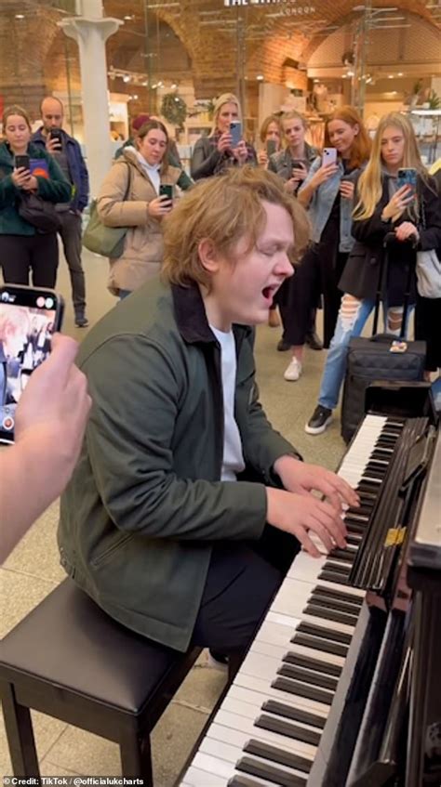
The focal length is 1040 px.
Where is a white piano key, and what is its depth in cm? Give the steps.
Location: (238, 754)
Endpoints: (201, 745), (306, 776)
Apparent size = sqrt((306 - 201)^2 + (776 - 745)^2) = 109 px
Real size: about 14.2 cm
Distance from the camera = focal length * real size / apparent size = 1040 * 14.2 / 109 = 135.5 cm
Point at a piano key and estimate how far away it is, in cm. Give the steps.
Location: (274, 698)
Endpoints: (228, 690), (327, 714)
Apparent size = sqrt((327 - 228)^2 + (714 - 690)^2) = 102 px
Real size: about 13.6 cm
Distance from the camera = focal length * real size / apparent size = 1040 * 13.6 / 102 = 138.7 cm
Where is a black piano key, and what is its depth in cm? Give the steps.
Location: (277, 755)
Endpoints: (245, 744), (310, 767)
Apparent size = sqrt((310 - 245)^2 + (767 - 744)^2) = 69 px
Real size: about 8.8 cm
Distance from the camera = focal length * real size / apparent size = 1040 * 8.8 / 69 = 132.6 cm
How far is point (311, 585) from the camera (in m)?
1.534
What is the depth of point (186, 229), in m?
1.618
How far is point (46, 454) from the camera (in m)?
1.154
